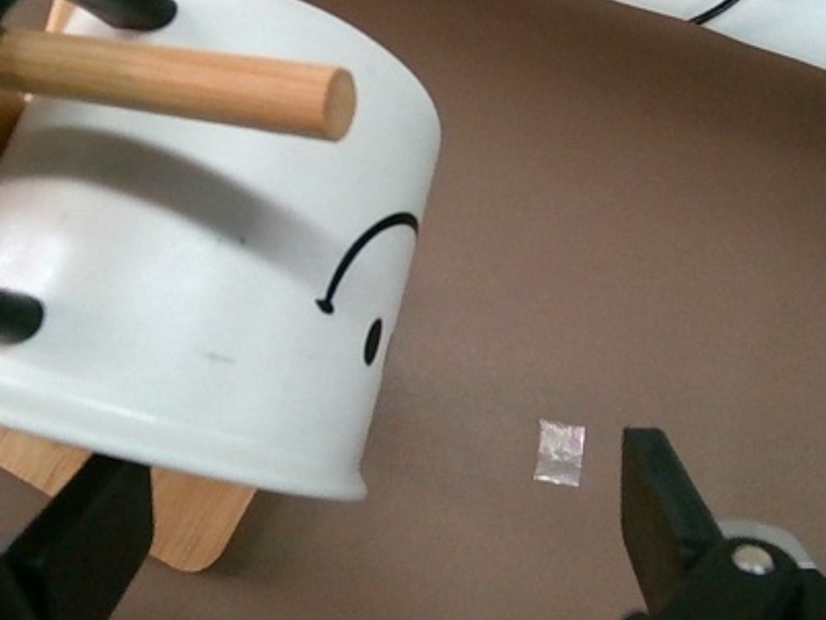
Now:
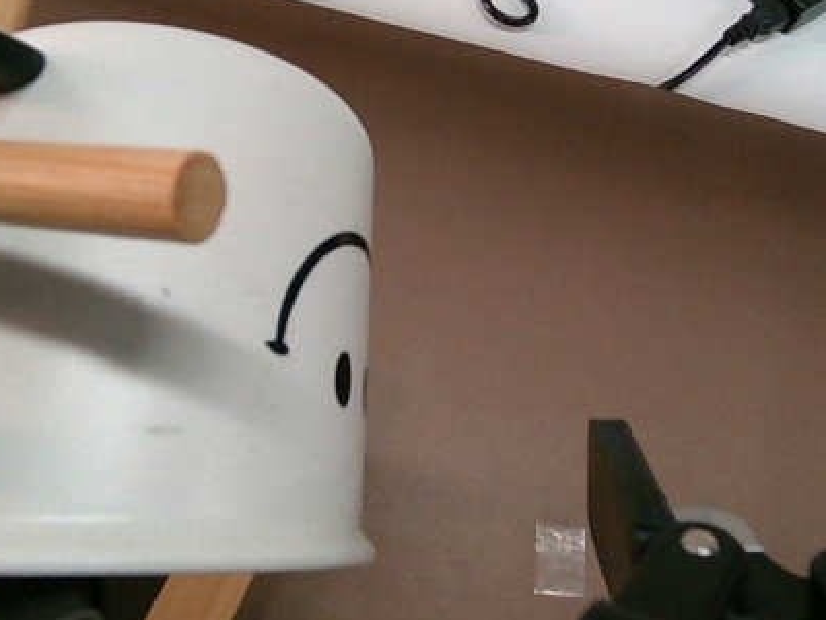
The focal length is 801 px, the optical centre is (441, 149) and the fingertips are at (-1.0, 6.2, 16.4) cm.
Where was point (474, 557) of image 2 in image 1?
[483, 443]
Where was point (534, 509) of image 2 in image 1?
[539, 406]
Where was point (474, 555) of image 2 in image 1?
[483, 441]
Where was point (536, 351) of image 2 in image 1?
[552, 264]
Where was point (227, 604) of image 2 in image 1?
[242, 498]
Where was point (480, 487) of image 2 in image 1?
[492, 383]
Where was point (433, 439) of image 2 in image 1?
[452, 336]
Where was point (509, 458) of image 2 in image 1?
[520, 359]
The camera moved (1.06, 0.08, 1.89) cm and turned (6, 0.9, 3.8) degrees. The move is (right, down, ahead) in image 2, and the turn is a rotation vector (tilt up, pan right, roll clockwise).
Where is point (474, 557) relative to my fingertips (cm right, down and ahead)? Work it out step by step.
In image 1: (483, 443)
Lens distortion: small
With the camera's turn undone = (483, 443) rotated by (-6, -0.9, -3.8) degrees = (495, 539)
Shift in x = 495 - 474 = 21 px
Pixels from centre = 495 - 441 = 54 px
Depth = (focal length * move right - pixels from centre * move ahead) / shift = (801 * 1.06 - 54 * 1.89) / 21 = (849.06 - 102.06) / 21 = 747 / 21 = 35.6 cm
Right of the camera ~ 1.5 cm
Down from the camera ~ 18.3 cm
Offset = (right, down, depth) - fingertips = (1.5, 18.3, 35.6) - (-1.0, 6.2, 16.4) = (2.5, 12.1, 19.2) cm
Between the fingers? no
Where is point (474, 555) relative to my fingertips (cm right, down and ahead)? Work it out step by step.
In image 1: (483, 441)
Lens distortion: small
With the camera's turn undone = (483, 441) rotated by (-6, -0.9, -3.8) degrees = (495, 537)
Shift in x = 495 - 474 = 21 px
Pixels from centre = 495 - 441 = 54 px
Depth = (focal length * move right - pixels from centre * move ahead) / shift = (801 * 1.06 - 54 * 1.89) / 21 = (849.06 - 102.06) / 21 = 747 / 21 = 35.6 cm
Right of the camera ~ 1.5 cm
Down from the camera ~ 18.2 cm
Offset = (right, down, depth) - fingertips = (1.5, 18.2, 35.6) - (-1.0, 6.2, 16.4) = (2.5, 12.0, 19.2) cm
Between the fingers? no
